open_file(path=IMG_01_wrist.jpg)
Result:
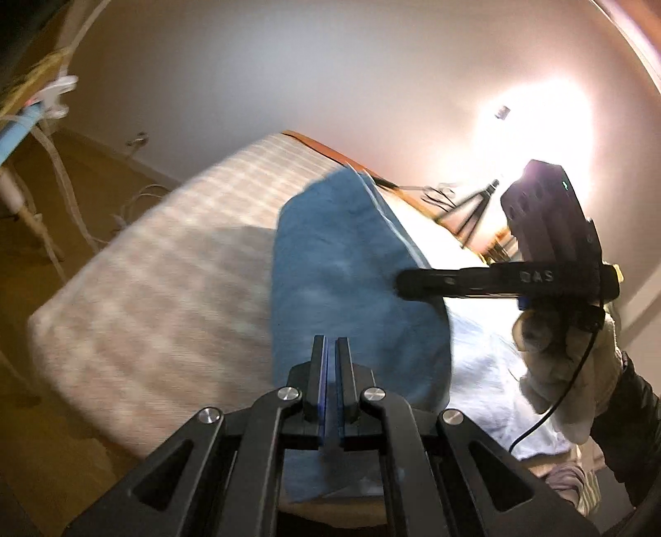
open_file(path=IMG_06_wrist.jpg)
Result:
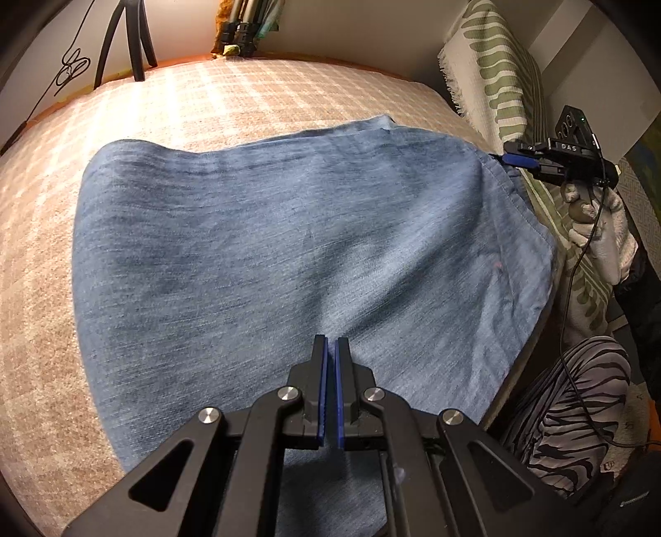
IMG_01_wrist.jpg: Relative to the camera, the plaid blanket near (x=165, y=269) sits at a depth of 17.7 cm.
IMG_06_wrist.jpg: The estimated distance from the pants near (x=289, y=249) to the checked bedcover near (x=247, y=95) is 23.8 cm.
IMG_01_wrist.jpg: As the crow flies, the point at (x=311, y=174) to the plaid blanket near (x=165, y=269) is 30.3 cm.
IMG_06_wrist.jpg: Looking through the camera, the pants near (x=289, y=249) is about 14.8 cm away.
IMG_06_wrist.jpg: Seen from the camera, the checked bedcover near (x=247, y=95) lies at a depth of 23.9 cm.
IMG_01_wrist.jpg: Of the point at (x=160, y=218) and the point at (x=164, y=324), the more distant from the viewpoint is the point at (x=160, y=218).
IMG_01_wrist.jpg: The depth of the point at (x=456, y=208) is 57.7 cm.
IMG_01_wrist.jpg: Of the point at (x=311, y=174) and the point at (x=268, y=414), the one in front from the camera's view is the point at (x=268, y=414).
